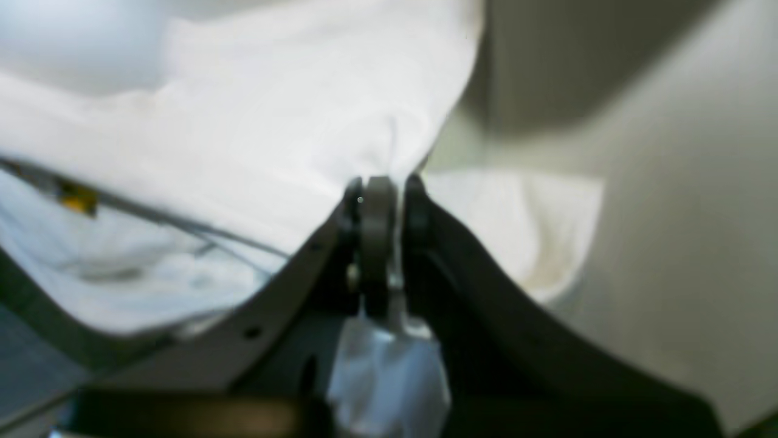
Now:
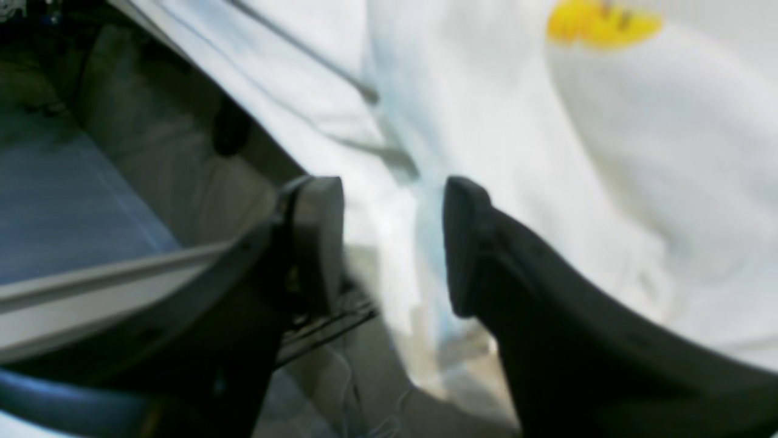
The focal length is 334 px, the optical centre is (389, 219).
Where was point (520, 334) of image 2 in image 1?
on the gripper
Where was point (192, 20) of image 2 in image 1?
out of view
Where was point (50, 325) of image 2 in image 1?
out of view
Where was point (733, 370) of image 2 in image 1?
on the gripper
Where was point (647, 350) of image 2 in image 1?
on the gripper
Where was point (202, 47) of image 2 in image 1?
out of view
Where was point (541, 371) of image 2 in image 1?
on the gripper
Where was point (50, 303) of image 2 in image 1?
out of view
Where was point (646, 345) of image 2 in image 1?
on the gripper
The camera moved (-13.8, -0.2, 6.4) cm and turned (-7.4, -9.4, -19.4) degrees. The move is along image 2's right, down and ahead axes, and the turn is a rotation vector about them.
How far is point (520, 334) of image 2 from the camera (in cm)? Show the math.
Match in image 1: it moves with the camera, so can't triangulate
Depth ≈ 7.2 cm
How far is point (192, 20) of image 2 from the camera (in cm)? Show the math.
Match in image 1: out of view, so can't triangulate
Depth ≈ 24.5 cm
